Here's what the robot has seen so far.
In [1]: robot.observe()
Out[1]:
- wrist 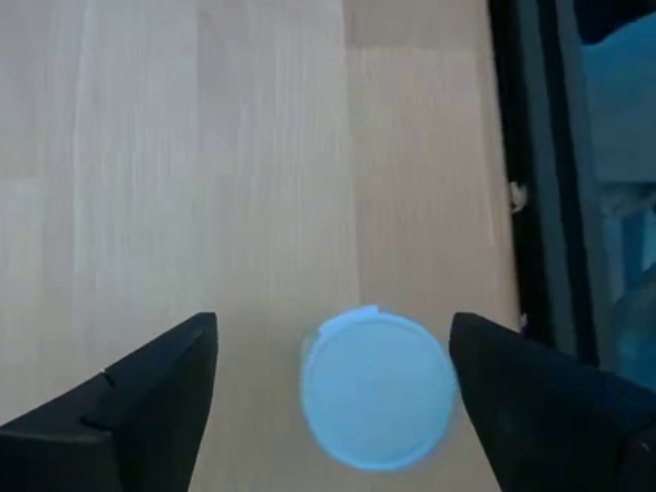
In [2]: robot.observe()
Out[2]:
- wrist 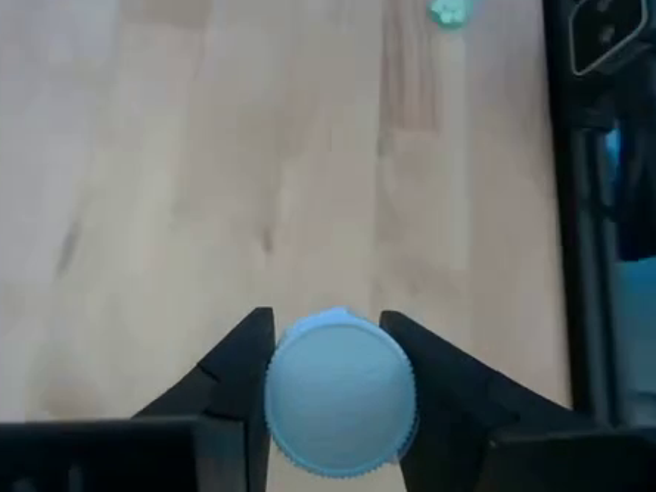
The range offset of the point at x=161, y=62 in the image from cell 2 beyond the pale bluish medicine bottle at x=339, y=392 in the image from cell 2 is 16.0 cm.
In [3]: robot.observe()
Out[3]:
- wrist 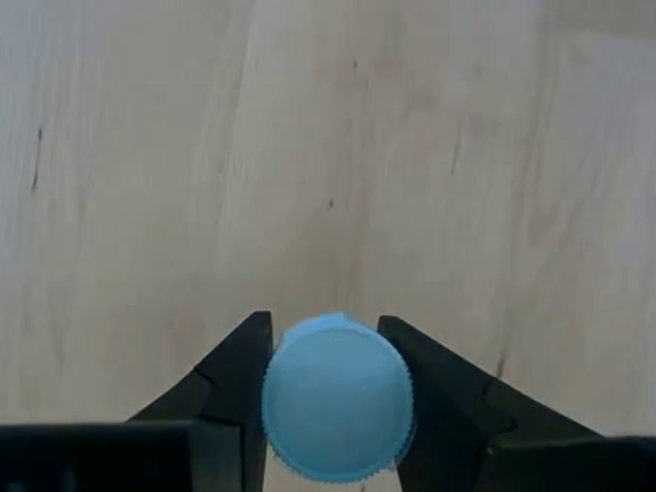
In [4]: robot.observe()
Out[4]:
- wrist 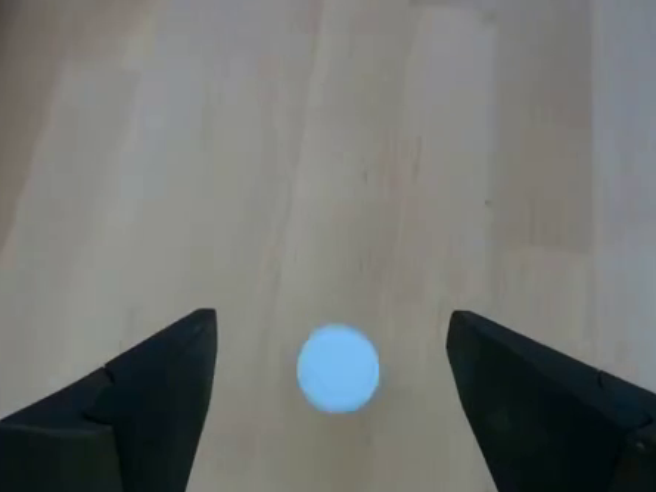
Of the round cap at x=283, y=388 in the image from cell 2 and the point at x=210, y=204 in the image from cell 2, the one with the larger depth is the point at x=210, y=204 in the image from cell 2.
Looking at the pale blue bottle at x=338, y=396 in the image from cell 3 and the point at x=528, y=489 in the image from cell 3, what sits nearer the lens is the point at x=528, y=489 in the image from cell 3.
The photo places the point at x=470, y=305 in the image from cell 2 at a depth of 23.0 cm.
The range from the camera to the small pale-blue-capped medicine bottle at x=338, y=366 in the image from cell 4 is 15.3 cm.
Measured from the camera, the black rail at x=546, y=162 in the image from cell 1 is 15.5 cm away.
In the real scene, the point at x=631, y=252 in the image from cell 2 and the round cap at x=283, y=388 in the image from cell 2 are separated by 23.9 cm, point to point.
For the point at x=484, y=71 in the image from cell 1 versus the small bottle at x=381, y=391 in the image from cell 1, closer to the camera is the small bottle at x=381, y=391 in the image from cell 1.
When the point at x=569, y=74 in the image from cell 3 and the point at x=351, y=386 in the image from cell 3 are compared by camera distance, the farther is the point at x=569, y=74 in the image from cell 3.
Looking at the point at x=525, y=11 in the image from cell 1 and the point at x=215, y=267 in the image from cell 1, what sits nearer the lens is the point at x=215, y=267 in the image from cell 1.
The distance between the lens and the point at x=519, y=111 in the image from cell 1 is 16.0 cm.
